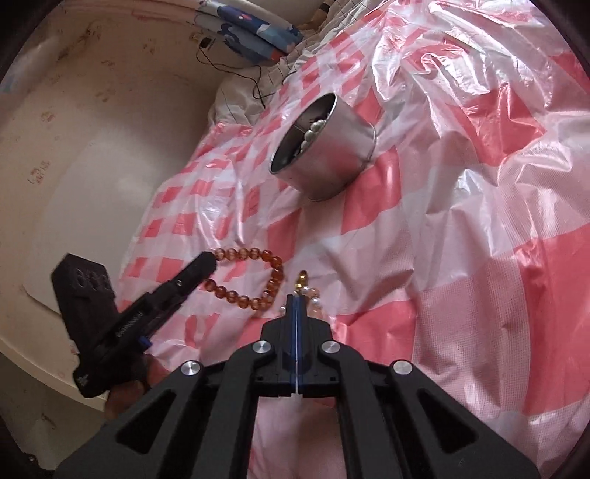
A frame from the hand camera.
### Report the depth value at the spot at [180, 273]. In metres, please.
Approximately 0.170 metres.

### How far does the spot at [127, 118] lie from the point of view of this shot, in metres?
0.704 metres from the camera.

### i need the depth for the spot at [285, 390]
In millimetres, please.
Approximately 67 millimetres.

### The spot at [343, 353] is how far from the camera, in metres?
Around 0.074 metres.

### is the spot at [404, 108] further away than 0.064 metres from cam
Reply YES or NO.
YES

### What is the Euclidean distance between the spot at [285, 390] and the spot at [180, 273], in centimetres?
Best guess: 14.0 centimetres.

